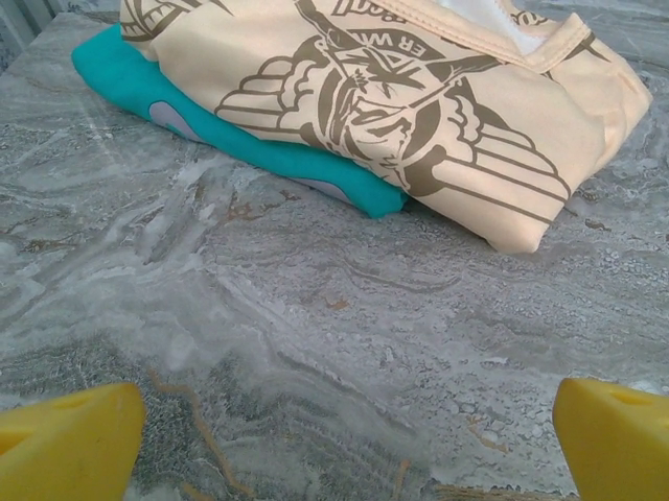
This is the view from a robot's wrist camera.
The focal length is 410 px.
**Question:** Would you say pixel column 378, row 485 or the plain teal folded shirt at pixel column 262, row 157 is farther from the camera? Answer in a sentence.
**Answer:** Of pixel column 378, row 485 and the plain teal folded shirt at pixel column 262, row 157, the camera is farther from the plain teal folded shirt at pixel column 262, row 157.

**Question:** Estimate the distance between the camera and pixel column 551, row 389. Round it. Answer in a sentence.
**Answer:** Measured from the camera, pixel column 551, row 389 is 15 centimetres away.

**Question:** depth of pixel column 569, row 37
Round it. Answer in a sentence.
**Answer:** Judging by eye, pixel column 569, row 37 is 21 centimetres from the camera.

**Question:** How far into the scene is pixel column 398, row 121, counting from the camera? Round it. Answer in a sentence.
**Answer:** From the lens, pixel column 398, row 121 is about 16 centimetres away.

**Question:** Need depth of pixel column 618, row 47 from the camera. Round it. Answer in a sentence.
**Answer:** Pixel column 618, row 47 has a depth from the camera of 30 centimetres.

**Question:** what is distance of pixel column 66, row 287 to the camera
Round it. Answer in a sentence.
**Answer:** From where the picture was taken, pixel column 66, row 287 is about 18 centimetres away.

